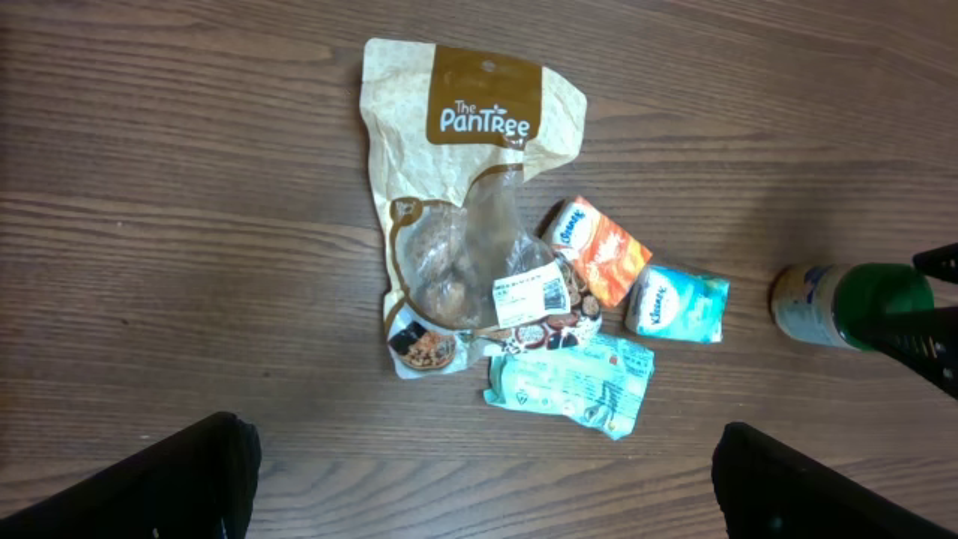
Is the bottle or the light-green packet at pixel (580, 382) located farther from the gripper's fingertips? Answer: bottle
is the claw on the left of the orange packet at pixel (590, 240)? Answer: Yes
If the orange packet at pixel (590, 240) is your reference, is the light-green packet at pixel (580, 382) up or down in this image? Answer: down
